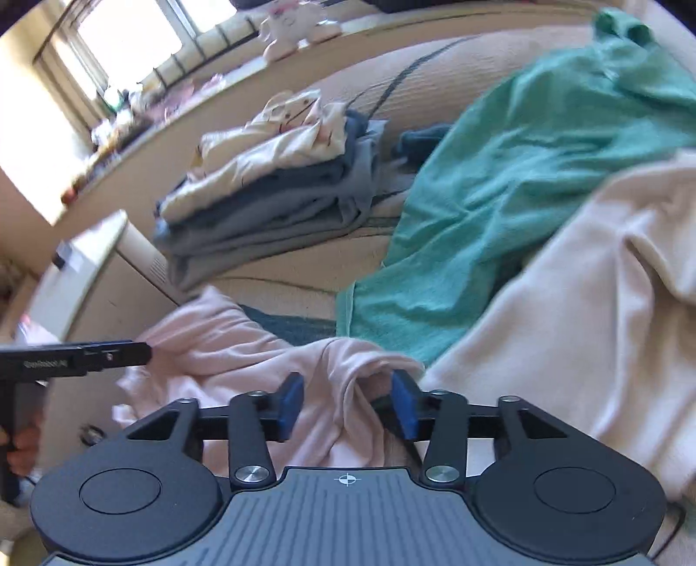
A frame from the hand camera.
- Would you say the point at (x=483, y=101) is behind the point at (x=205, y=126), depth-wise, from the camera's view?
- no
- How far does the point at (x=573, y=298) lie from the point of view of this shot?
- 15.1 centimeters
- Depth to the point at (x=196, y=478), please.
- 5.1 centimeters
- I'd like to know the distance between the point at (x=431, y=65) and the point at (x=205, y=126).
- 63.3 centimeters
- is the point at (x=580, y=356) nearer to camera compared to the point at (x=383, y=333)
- yes
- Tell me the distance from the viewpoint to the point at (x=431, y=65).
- 36.1 centimeters
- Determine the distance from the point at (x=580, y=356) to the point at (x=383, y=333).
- 13.4 centimeters
